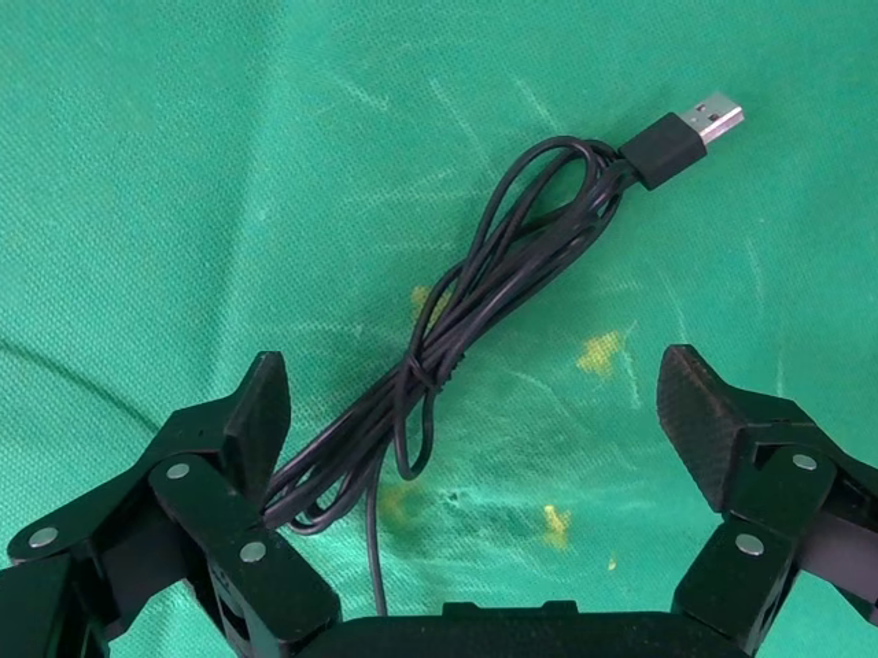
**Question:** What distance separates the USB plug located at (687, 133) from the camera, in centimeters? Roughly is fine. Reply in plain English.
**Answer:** From the lens, the USB plug located at (687, 133) is about 16 cm away.

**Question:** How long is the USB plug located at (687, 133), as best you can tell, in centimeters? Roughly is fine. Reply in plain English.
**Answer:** The estimate for the length of the USB plug located at (687, 133) is 3 cm.

